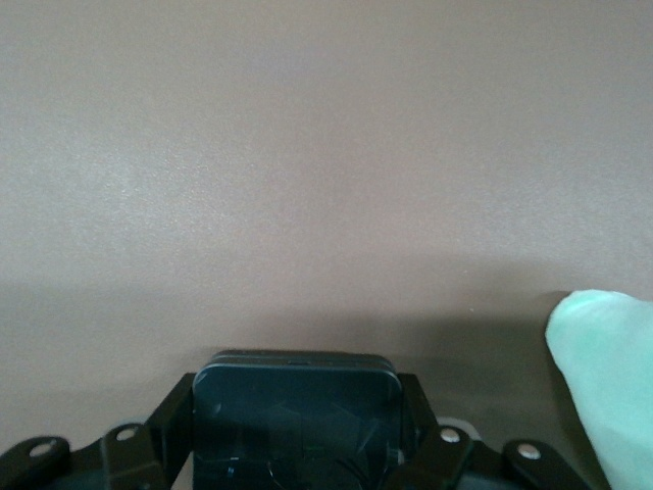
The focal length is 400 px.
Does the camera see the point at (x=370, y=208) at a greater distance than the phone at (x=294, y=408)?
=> Yes
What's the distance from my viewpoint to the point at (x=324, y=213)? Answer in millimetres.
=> 165 mm
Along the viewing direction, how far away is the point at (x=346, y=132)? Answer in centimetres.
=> 16.8 cm
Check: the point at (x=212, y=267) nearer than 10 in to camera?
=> Yes
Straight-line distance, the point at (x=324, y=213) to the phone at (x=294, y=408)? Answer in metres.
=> 0.076 m
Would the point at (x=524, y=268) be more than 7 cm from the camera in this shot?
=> Yes
